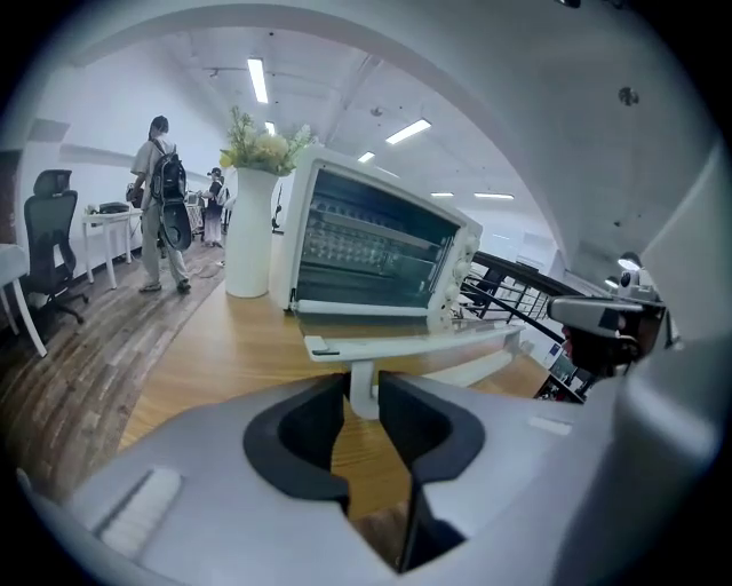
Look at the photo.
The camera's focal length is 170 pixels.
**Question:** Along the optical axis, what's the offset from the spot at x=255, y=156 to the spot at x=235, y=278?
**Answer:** Approximately 8.2 centimetres.

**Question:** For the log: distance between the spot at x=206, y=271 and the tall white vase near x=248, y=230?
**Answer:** I get 244.5 centimetres.

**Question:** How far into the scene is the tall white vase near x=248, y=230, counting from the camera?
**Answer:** Roughly 27.2 centimetres from the viewpoint.

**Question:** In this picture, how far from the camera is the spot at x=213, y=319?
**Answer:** About 23.1 centimetres.

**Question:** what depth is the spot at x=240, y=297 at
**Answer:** Estimated at 30.9 centimetres.

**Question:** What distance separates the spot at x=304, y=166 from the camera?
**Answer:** Its depth is about 19.7 centimetres.

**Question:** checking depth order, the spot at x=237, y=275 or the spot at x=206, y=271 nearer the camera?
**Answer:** That would be the spot at x=237, y=275.

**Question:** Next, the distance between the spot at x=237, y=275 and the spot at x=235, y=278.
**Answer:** I get 1.0 centimetres.

